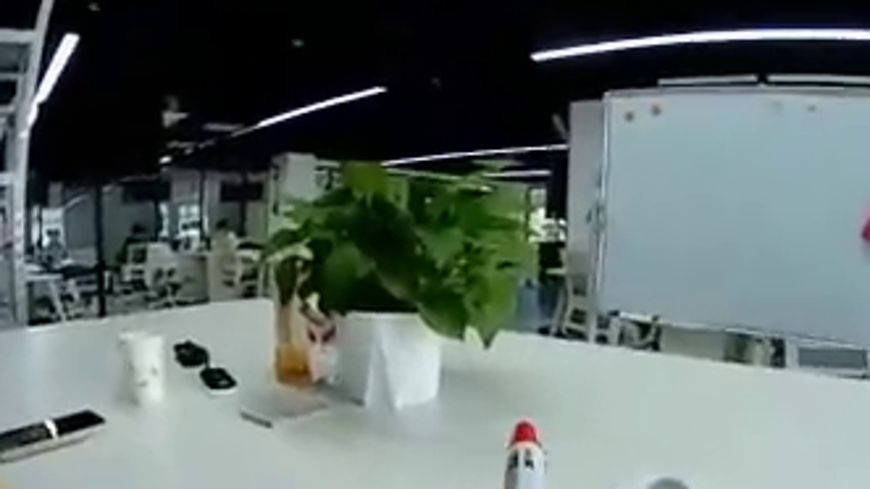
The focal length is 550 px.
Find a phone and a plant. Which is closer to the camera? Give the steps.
Phone: at (74, 427), depth ≈ 51.6 cm
Plant: at (390, 243), depth ≈ 65.3 cm
Compare the depths: 51.6 < 65.3
Closer to the camera: phone
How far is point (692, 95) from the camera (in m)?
1.246
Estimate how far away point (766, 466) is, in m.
0.527
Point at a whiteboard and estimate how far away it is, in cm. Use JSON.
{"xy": [739, 190], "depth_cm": 120.1}
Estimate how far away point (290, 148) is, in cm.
515.7
